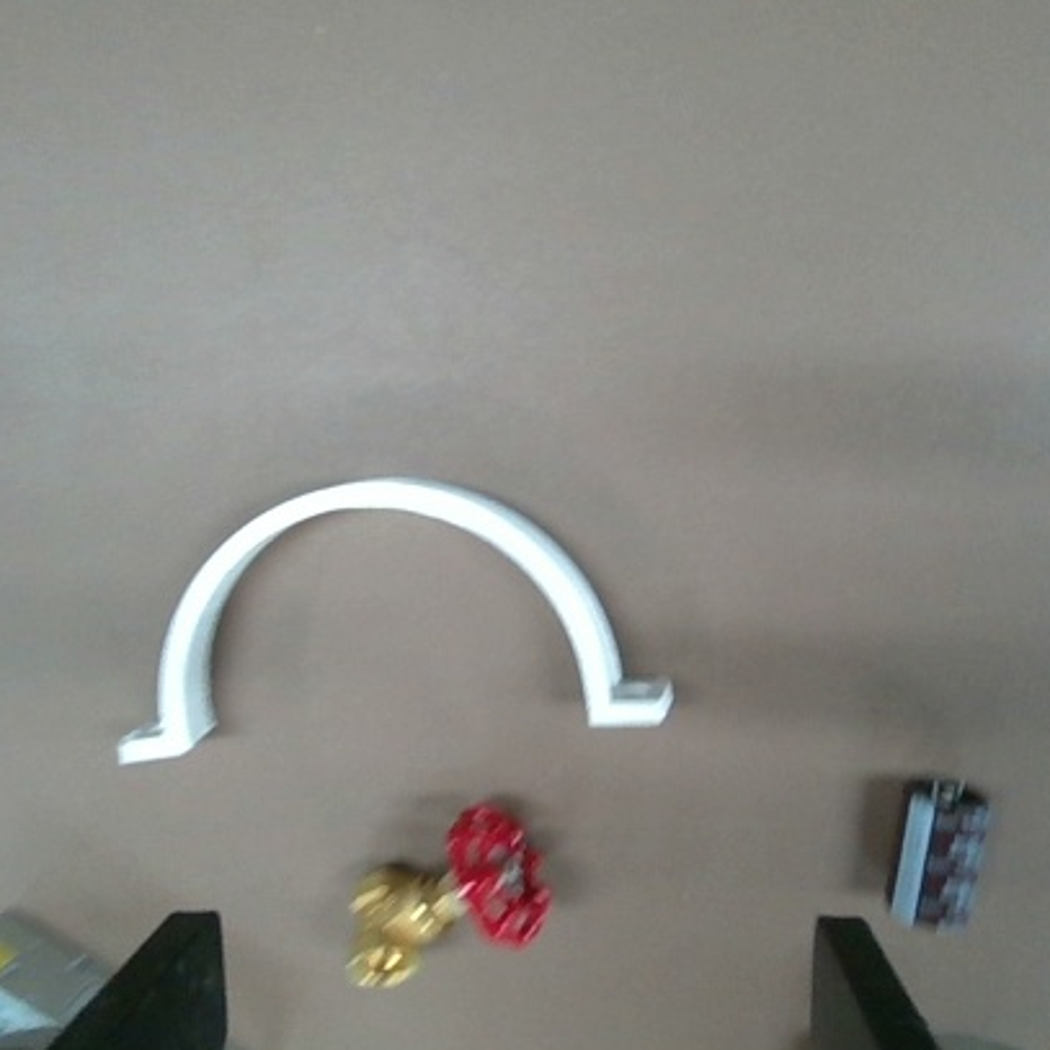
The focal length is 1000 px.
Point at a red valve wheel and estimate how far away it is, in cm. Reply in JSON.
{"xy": [496, 865], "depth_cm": 34.9}
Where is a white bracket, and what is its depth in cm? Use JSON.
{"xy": [620, 700], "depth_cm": 34.8}
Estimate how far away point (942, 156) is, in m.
0.325
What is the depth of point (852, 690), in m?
0.366
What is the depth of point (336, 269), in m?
0.344
